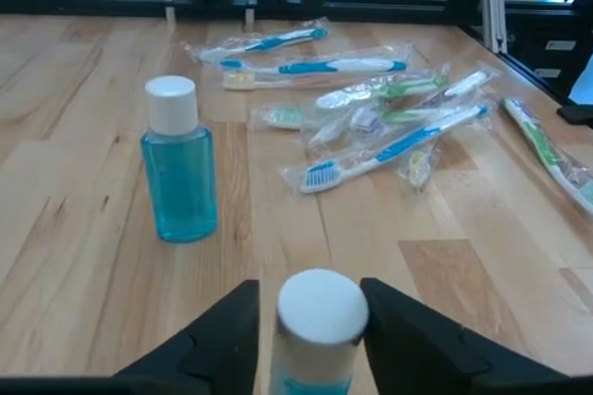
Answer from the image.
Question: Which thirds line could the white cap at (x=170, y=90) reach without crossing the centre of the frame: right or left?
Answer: left

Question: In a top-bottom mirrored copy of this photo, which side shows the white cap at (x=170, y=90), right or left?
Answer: left

